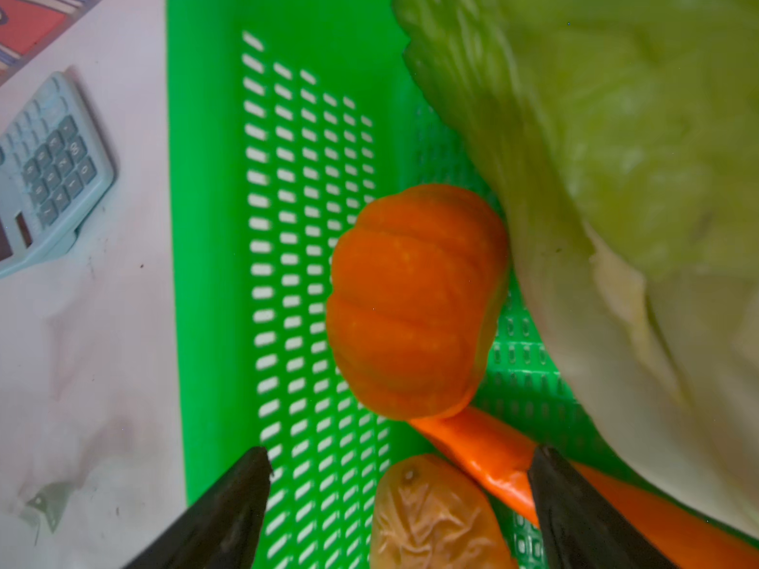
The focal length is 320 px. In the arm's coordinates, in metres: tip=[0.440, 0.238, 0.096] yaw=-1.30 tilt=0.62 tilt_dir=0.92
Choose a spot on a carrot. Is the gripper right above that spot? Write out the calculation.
Carrot: pixel (494, 453)
Going straight down, the gripper lands at: (455, 385)
Error right in the picture ~ 0.022 m
Error up in the picture ~ -0.015 m
Picture right, in the arm's axes = (cos(yaw), sin(yaw)) = (cos(-1.30), sin(-1.30)) = (0.267, -0.964)
Picture up, in the arm's axes = (-sin(yaw), cos(yaw)) = (0.964, 0.267)
Move = error right * picture right + error up * picture up = 0.022 * (0.267, -0.964) + (-0.015) * (0.964, 0.267) = (-0.009, -0.025) m
New position = tip + move = (0.440, 0.238) + (-0.009, -0.025) = (0.431, 0.213) m
Length of the move = sqrt((-0.009)**2 + (-0.025)**2) = 0.027 m
Lined up (within 0.02 m)? 0.027 >= 0.02, so no
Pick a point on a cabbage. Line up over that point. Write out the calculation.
Cabbage: pixel (667, 124)
Going straight down, the gripper lands at: (455, 385)
Error right in the picture ~ 0.056 m
Error up in the picture ~ 0.070 m
Picture right, in the arm's axes = (cos(yaw), sin(yaw)) = (cos(-1.30), sin(-1.30)) = (0.267, -0.964)
Picture up, in the arm's axes = (-sin(yaw), cos(yaw)) = (0.964, 0.267)
Move = error right * picture right + error up * picture up = 0.056 * (0.267, -0.964) + 0.070 * (0.964, 0.267) = (0.082, -0.035) m
New position = tip + move = (0.440, 0.238) + (0.082, -0.035) = (0.522, 0.203) m
Length of the move = sqrt(0.082**2 + (-0.035)**2) = 0.089 m
Lined up to begin with (within 0.02 m)? 0.089 >= 0.02, so no
